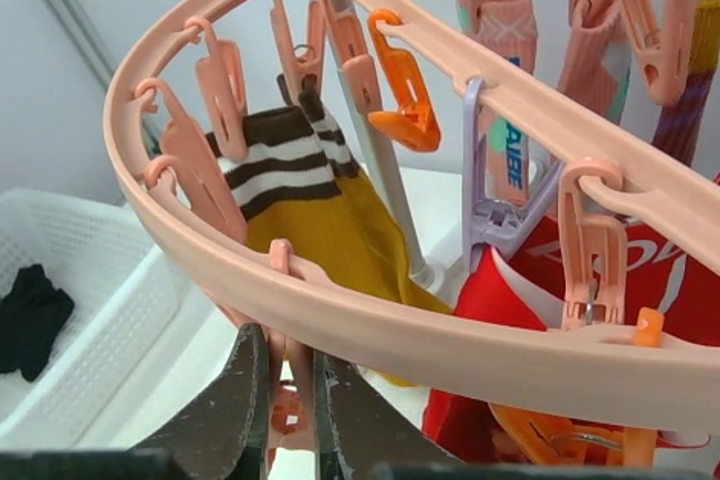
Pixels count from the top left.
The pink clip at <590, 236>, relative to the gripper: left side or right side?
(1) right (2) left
(1) right
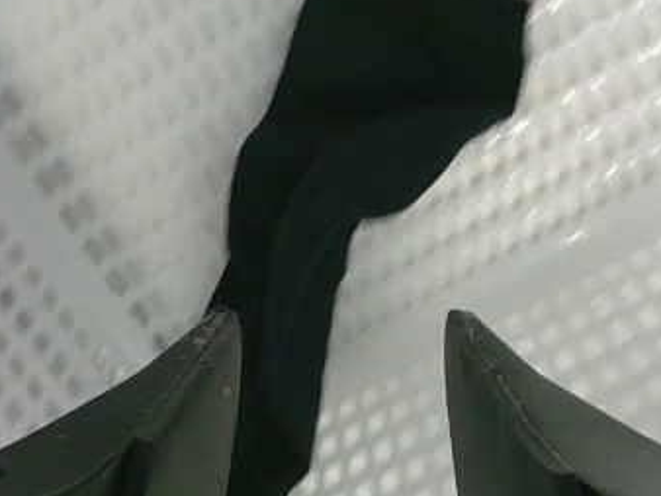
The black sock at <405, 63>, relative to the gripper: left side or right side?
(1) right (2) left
(1) right
